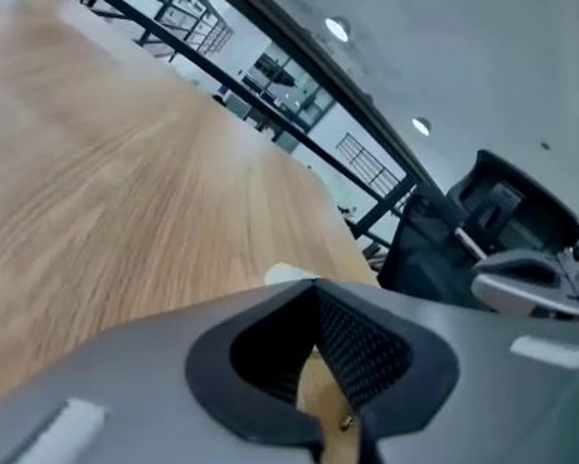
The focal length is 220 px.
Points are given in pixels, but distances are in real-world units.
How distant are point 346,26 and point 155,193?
162.87 inches

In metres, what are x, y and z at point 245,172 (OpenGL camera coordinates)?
(-0.065, 0.084, -0.315)

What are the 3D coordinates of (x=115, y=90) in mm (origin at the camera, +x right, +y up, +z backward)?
(-215, 151, -199)

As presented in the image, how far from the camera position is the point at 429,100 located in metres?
4.521

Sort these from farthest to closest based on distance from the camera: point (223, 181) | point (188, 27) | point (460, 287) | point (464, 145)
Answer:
point (464, 145) → point (188, 27) → point (460, 287) → point (223, 181)

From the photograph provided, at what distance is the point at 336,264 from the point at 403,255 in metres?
0.400

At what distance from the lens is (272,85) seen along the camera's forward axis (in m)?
6.229

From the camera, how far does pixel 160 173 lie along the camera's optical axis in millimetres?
192

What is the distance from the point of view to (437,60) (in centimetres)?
291.7

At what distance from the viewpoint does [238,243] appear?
0.212 meters

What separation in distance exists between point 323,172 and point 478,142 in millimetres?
4737

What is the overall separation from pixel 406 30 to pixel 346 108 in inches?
175.18

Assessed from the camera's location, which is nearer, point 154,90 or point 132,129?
point 132,129

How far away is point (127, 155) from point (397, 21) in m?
5.051

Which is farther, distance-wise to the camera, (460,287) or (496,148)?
(496,148)

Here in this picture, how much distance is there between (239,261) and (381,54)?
6497mm

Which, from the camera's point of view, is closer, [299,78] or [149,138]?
[149,138]

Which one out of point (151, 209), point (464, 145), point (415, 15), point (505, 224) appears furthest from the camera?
point (464, 145)

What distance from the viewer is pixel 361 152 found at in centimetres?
654.4

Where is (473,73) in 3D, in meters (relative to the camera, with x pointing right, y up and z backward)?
(3.234, 2.551, -2.494)

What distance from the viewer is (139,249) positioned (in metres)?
0.139

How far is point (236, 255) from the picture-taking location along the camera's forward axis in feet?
0.661

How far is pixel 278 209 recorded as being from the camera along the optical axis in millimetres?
310
